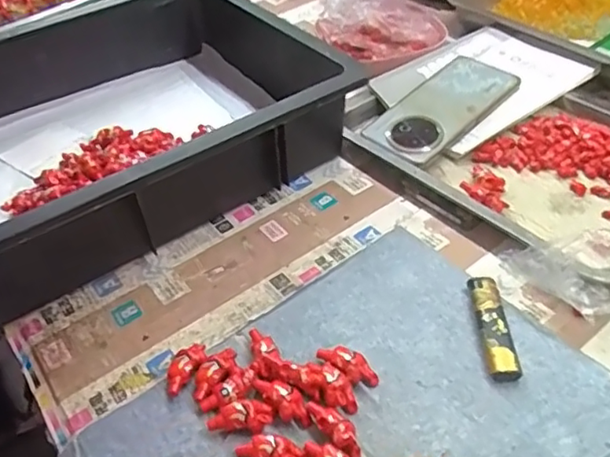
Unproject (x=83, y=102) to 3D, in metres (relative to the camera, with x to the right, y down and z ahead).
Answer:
(-0.244, -0.139, 0.638)

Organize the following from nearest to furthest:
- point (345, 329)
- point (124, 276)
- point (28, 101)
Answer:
point (345, 329)
point (124, 276)
point (28, 101)

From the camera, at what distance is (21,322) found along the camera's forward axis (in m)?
0.435

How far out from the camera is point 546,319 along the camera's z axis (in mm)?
408

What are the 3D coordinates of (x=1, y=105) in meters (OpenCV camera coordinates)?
(-0.316, -0.129, 0.602)

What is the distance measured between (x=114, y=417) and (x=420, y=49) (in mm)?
466

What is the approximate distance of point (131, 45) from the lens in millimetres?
654

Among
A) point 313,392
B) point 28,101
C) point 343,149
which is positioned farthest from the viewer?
point 28,101

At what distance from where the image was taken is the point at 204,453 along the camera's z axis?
0.351 m

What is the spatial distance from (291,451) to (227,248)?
0.603 ft

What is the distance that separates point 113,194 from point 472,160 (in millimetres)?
313

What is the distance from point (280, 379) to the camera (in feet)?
1.219

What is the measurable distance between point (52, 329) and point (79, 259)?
5.5 cm

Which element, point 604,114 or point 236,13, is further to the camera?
point 236,13

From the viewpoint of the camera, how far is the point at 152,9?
2.157ft

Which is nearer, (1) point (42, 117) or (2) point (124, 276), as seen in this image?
(2) point (124, 276)

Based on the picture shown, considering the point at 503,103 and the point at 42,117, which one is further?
the point at 42,117

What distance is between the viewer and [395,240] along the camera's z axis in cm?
46.9

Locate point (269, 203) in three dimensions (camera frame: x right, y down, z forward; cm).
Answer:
(-3.2, -2.2, 51.6)

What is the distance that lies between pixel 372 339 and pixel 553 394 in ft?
0.381

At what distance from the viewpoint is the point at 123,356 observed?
1.341ft

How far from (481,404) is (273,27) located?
1.431ft

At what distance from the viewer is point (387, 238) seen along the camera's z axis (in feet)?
1.542
